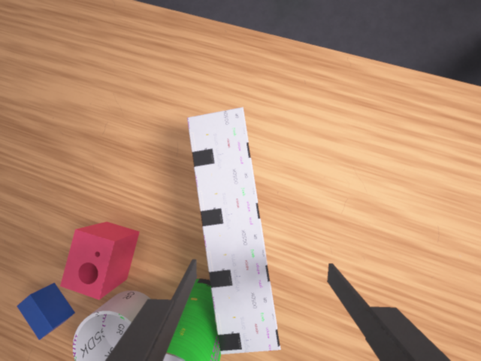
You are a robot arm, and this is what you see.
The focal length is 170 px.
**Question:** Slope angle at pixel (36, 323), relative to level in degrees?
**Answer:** 0

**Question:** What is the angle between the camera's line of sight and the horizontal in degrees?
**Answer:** 85

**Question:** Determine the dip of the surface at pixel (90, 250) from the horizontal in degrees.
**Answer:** 0

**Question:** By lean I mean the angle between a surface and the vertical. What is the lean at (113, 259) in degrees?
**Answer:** 1

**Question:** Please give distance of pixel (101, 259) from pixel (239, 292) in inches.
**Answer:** 7

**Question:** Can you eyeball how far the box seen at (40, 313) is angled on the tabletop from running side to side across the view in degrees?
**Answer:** 50

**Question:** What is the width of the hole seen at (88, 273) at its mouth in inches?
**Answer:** 1

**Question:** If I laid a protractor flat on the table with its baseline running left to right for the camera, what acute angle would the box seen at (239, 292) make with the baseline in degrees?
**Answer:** 81

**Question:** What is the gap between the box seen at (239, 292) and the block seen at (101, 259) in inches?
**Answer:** 5

